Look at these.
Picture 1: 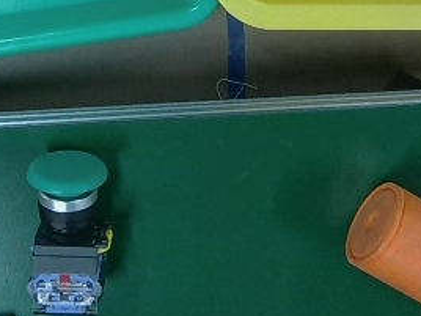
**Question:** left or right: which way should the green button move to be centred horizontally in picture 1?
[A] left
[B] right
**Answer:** [B]

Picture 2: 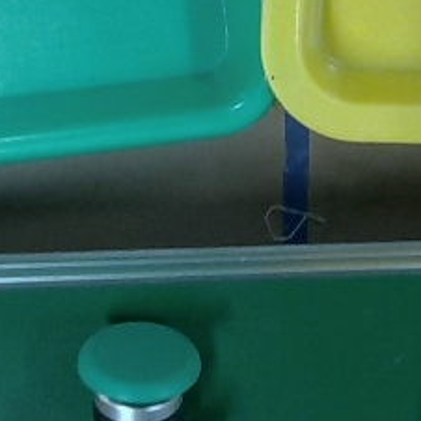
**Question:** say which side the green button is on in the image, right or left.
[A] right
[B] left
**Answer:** [B]

